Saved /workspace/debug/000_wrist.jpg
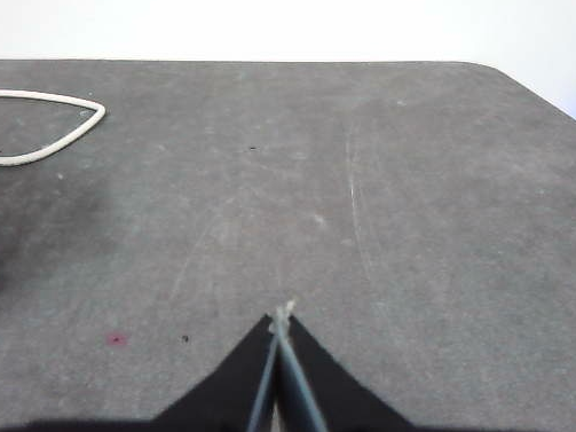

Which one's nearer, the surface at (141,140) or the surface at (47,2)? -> The surface at (141,140).
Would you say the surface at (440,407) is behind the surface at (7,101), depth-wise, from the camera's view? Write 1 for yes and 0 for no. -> 0
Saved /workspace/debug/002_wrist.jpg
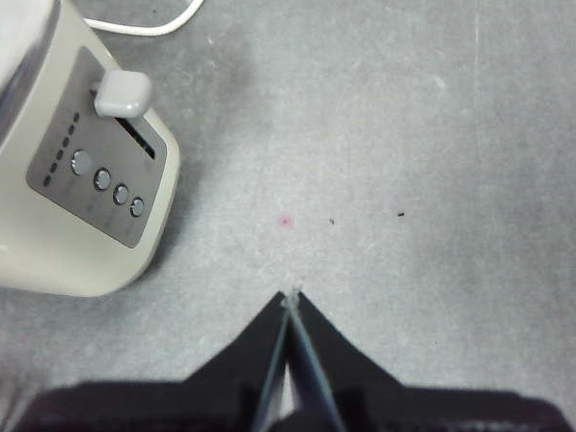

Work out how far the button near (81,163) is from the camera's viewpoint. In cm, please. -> Approx. 23.8 centimeters.
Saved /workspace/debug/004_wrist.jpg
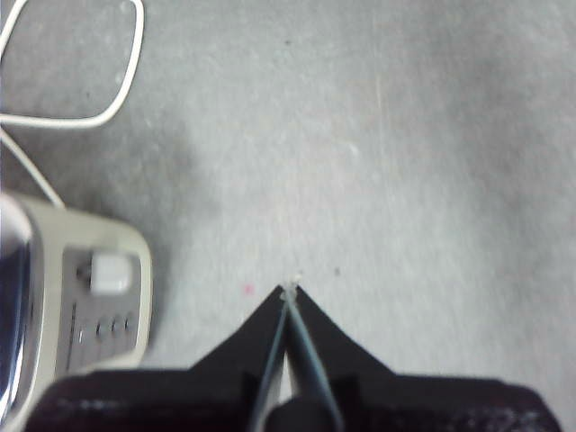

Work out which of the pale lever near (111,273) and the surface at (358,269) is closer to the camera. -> The pale lever near (111,273).
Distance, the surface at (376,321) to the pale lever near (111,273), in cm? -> Approx. 23.9 centimeters.
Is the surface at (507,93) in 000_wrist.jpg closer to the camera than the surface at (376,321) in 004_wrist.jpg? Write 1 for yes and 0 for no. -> 0
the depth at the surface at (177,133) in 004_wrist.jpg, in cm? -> Approx. 42.7 centimeters.
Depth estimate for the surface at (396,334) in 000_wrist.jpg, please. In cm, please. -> Approx. 29.4 centimeters.
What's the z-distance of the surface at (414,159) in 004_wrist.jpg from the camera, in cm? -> Approx. 40.6 centimeters.
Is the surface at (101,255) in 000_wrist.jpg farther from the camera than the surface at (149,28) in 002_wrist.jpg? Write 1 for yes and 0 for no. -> 0
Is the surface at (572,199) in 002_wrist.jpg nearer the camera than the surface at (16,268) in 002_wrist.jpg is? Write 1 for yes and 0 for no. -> 0
